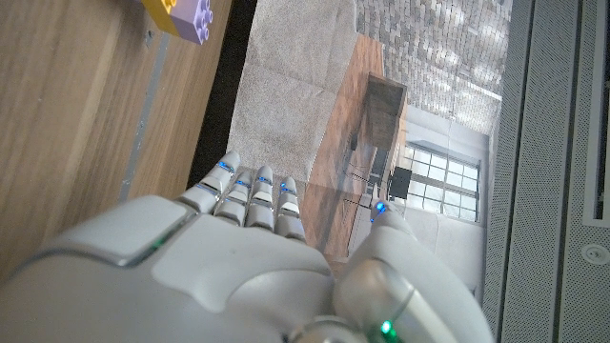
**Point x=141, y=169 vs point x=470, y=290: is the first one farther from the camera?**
No

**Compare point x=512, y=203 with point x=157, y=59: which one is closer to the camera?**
point x=157, y=59

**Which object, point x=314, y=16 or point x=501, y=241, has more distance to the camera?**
point x=501, y=241

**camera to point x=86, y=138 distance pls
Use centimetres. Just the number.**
16.8

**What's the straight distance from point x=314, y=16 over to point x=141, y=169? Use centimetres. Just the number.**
50.2

